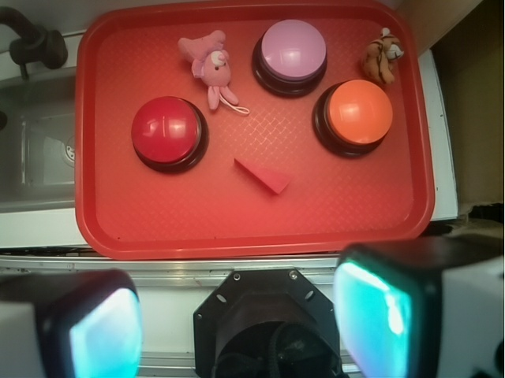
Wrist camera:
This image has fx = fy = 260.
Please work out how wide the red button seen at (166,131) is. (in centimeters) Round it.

Around 8 centimeters.

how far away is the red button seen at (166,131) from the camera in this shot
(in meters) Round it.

Around 0.27 meters.

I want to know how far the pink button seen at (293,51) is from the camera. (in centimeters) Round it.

Around 28 centimeters.

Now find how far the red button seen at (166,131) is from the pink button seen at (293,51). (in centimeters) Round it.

Around 16 centimeters.

